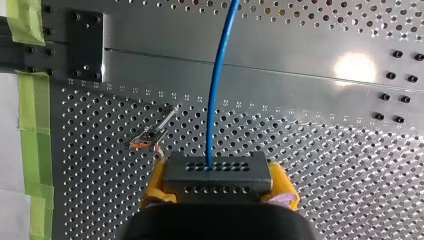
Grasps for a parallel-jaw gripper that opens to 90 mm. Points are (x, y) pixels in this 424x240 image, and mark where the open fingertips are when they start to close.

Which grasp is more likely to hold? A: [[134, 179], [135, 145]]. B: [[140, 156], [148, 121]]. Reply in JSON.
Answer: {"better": "B", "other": "misses"}

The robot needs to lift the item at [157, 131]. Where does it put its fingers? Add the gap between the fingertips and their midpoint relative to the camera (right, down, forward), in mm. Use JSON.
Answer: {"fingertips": [[147, 152], [149, 126]], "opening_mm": 32, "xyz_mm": [-72, 12, 332]}

